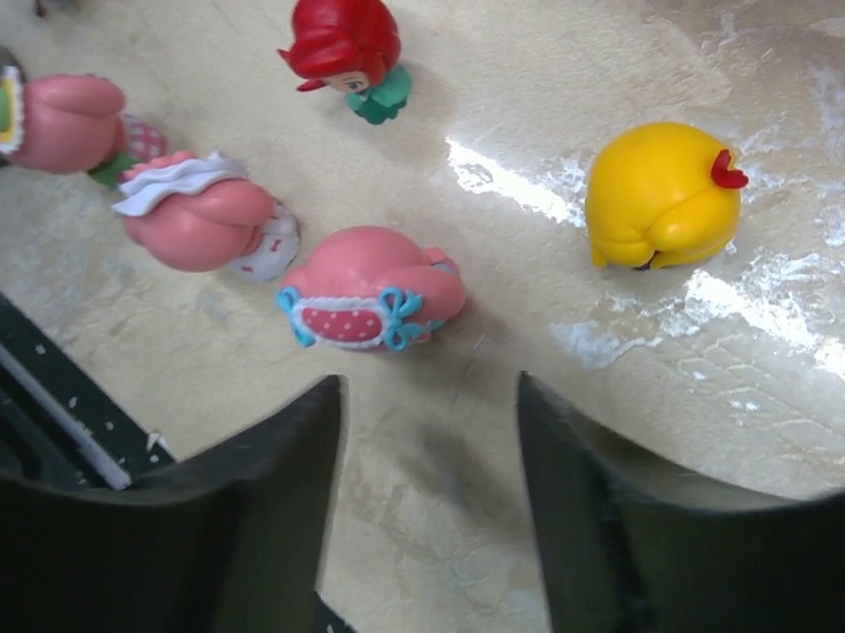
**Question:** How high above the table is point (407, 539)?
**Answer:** 0.0 in.

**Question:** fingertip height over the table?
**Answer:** 1.6 in.

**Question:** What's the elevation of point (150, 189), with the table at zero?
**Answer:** 2.3 in.

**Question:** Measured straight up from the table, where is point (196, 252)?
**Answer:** 1.8 in.

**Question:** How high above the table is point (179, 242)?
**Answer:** 2.0 in.

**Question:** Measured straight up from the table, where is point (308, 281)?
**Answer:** 2.0 in.

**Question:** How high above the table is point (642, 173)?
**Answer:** 2.1 in.

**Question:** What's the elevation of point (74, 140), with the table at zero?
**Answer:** 1.6 in.

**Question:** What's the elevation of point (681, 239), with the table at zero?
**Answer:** 2.1 in.

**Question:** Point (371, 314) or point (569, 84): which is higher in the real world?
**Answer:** Point (371, 314).

